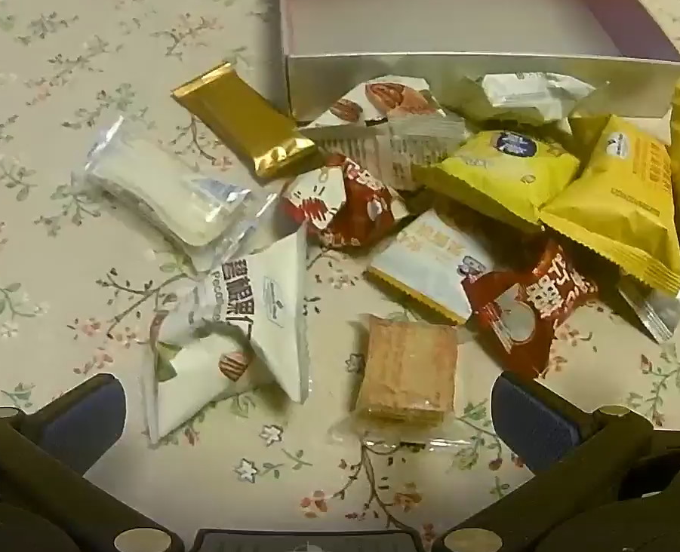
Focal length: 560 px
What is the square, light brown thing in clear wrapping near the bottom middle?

A pack of wafers or biscuits

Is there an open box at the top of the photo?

Yes, part of an open box can be seen at the top.

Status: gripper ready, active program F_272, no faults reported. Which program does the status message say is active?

The active program is F_272.

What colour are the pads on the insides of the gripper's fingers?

Dark blue

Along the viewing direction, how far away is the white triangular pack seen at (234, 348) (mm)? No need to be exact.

About 210 mm

